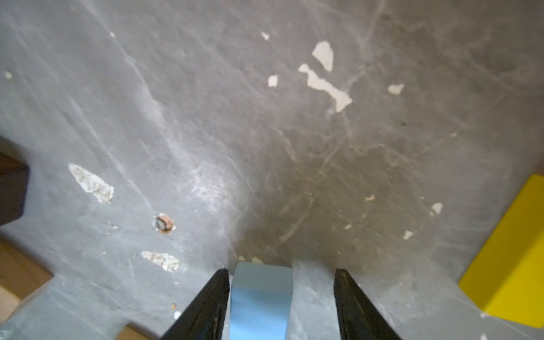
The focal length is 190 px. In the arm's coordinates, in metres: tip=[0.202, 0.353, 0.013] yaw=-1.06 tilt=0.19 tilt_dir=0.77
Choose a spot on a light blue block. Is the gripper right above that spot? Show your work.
Light blue block: at (261, 297)
Going straight down, the gripper lands at: (279, 280)
Offset right in the image ≈ -0.007 m
Offset up in the image ≈ -0.001 m
Image right, in the arm's axes = (cos(yaw), sin(yaw)) = (cos(-1.06), sin(-1.06)) = (0.489, -0.872)
Image up, in the arm's axes = (-sin(yaw), cos(yaw)) = (0.872, 0.489)
Move = offset right × image right + offset up × image up = -0.007 × (0.489, -0.872) + (-0.001) × (0.872, 0.489) = (-0.004, 0.006) m
New position = tip + move = (0.202, 0.353) + (-0.004, 0.006) = (0.198, 0.359) m
Length of the move = √((-0.004)² + 0.006²) = 0.007 m
Lined up (within 0.02 m)? 0.007 < 0.02, so yes
